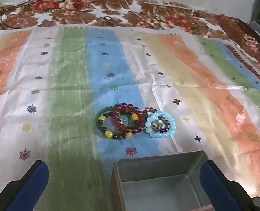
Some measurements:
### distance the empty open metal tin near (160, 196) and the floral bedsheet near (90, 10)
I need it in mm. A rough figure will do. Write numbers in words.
Eight hundred sixty-four millimetres

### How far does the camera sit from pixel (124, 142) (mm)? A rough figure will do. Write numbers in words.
Three hundred thirty-nine millimetres

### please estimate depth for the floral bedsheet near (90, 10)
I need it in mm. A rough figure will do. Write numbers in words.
Eight hundred twenty-seven millimetres

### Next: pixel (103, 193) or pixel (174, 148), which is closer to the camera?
Pixel (103, 193)

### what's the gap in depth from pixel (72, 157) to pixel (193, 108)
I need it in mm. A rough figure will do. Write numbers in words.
One hundred forty-seven millimetres

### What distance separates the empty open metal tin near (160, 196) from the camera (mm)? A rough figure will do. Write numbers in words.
Two hundred sixty-five millimetres

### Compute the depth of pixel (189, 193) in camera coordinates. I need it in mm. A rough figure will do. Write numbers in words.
Two hundred seventy-two millimetres

